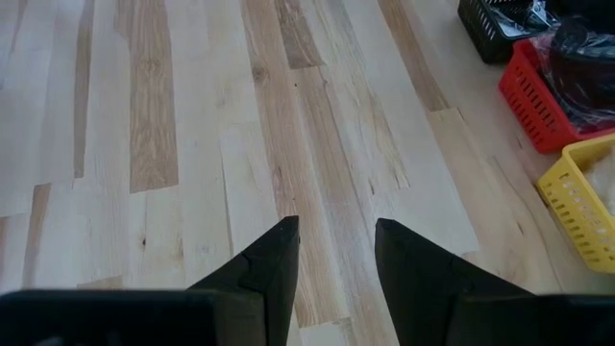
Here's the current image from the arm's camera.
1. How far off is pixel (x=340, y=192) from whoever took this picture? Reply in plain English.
The depth is 30.0cm.
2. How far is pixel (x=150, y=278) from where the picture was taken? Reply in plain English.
Estimated at 26.5cm.
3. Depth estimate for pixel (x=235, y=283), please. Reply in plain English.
It's 6.1cm away.
